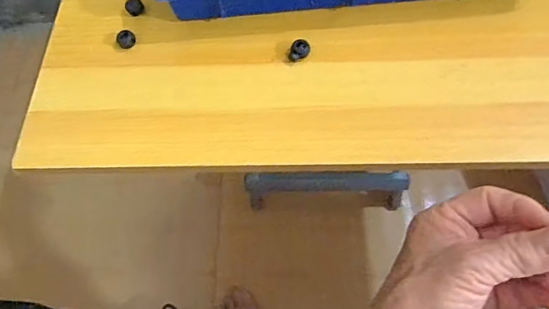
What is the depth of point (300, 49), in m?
0.40
